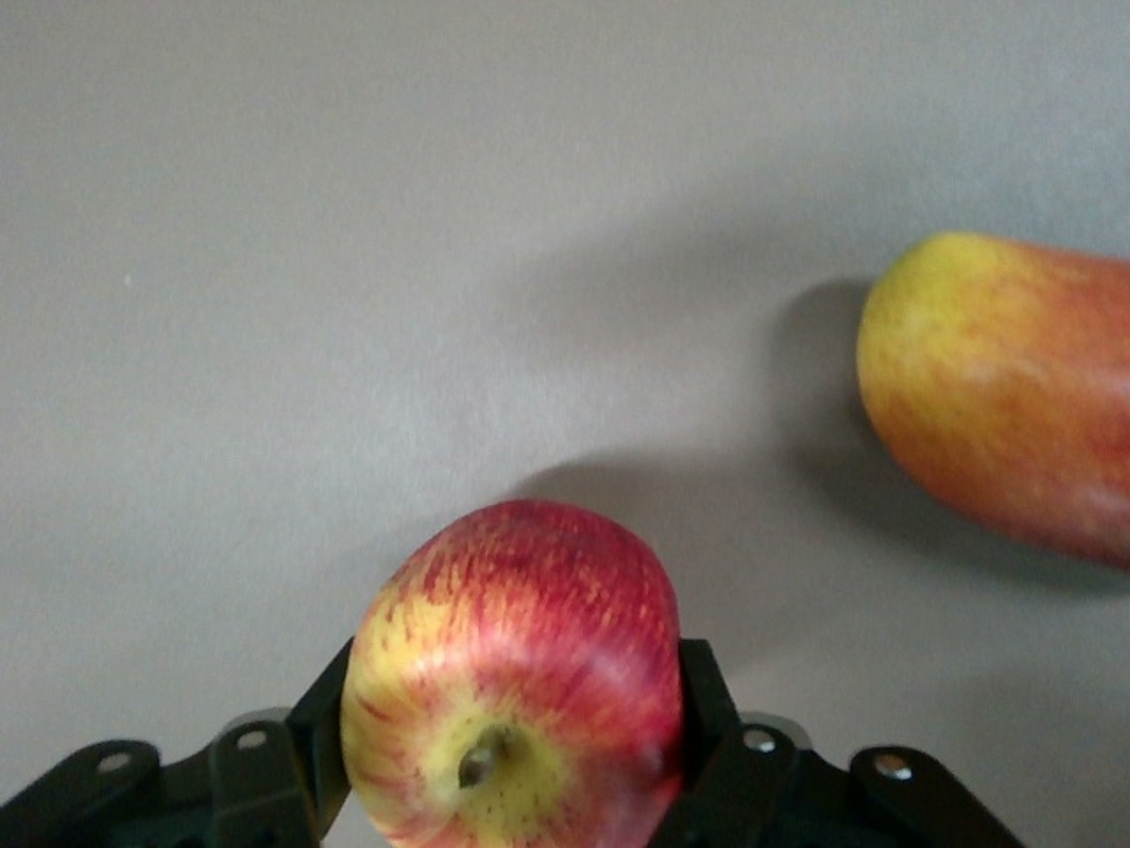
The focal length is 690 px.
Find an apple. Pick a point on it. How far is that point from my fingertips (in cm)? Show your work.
Where the fingertips would meet: pixel (527, 690), depth ≈ 16.4 cm
Apple: pixel (512, 696), depth ≈ 11.5 cm
Ahead = object depth - fingertip depth = 11.5 - 16.4 = -4.9 cm
Right of the fingertips ≈ 0.1 cm
Down from the fingertips ≈ -1.8 cm
Total distance = √(ahead² + right² + down²) = √((-4.9)² + 0.1² + (-1.8)²) = 5.2 cm
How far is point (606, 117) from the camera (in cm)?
18.0
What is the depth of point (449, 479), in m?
0.195
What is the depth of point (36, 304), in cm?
20.3
